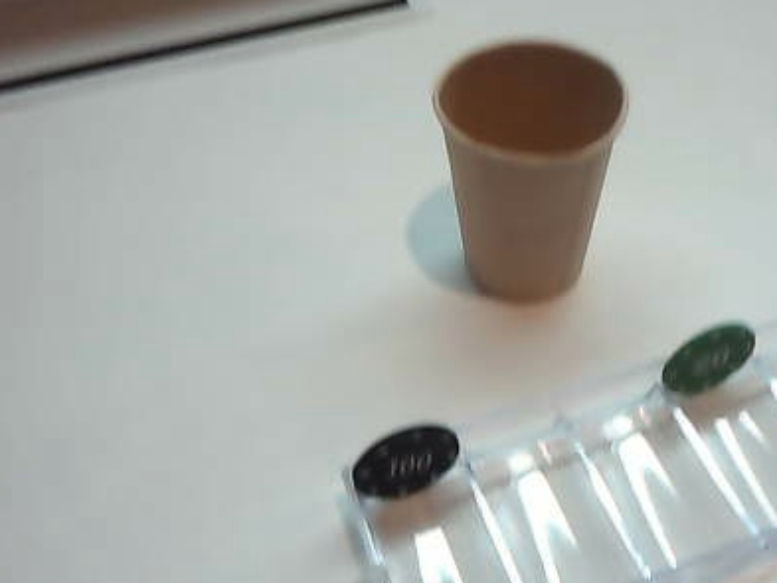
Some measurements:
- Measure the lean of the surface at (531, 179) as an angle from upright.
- 10°.
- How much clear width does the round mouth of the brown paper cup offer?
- 6.7 cm.
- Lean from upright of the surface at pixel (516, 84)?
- 21°.
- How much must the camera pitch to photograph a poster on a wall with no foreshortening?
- 48°.
